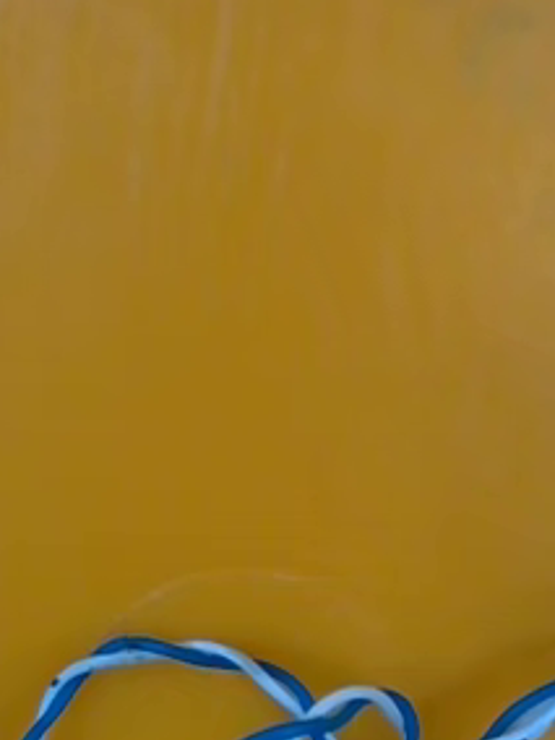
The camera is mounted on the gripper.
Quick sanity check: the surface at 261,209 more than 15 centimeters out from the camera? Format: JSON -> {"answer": false}
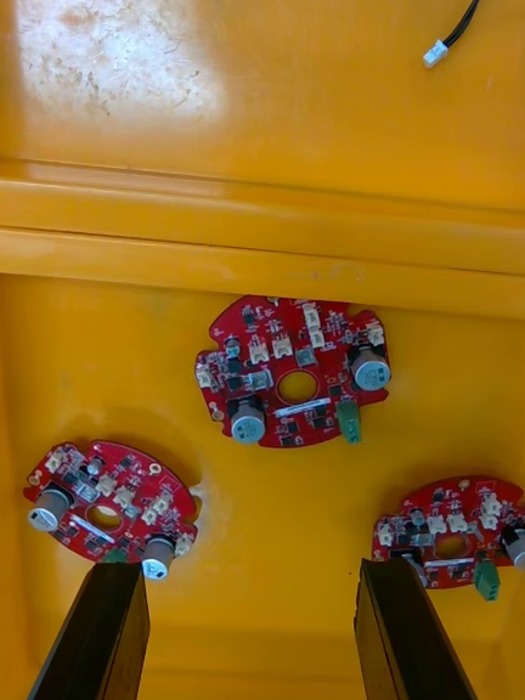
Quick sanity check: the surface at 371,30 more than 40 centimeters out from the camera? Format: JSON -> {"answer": false}
